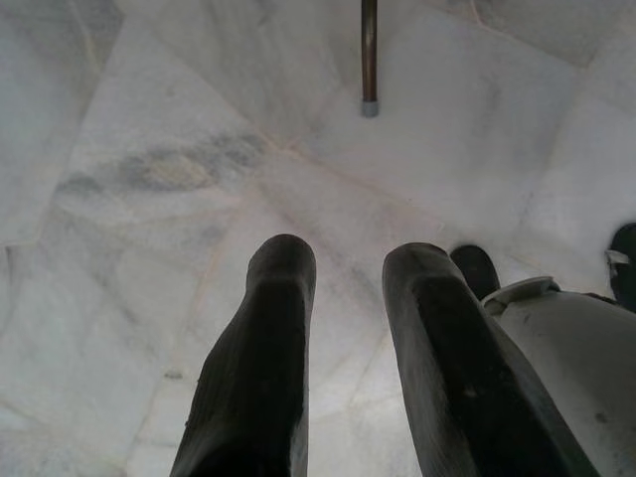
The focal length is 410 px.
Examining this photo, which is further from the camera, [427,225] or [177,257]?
[177,257]

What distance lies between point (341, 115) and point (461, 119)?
177 millimetres

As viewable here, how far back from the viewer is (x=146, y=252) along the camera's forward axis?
68.1cm

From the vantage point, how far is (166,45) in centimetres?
66.0

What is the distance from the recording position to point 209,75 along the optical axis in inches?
25.57

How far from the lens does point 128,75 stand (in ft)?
2.210

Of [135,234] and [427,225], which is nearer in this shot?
[427,225]

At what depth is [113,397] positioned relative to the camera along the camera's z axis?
27.72 inches

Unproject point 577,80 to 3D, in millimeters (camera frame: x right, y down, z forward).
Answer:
(366, -222, 571)

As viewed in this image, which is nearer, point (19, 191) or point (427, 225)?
point (427, 225)

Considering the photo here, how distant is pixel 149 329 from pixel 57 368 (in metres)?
0.198

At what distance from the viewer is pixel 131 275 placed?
2.257 ft

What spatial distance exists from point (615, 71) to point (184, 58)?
644 mm

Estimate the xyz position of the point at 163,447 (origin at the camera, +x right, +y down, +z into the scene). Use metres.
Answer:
(-0.270, 0.363, 0.694)

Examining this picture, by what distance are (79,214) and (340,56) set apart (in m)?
0.513

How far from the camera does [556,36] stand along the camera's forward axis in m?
0.573

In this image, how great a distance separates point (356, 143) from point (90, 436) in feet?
2.247

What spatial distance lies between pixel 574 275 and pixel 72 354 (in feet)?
2.729

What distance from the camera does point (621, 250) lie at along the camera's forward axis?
57.1 centimetres

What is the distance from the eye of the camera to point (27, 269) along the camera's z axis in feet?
2.364

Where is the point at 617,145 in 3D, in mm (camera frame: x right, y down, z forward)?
(419, -129, 567)
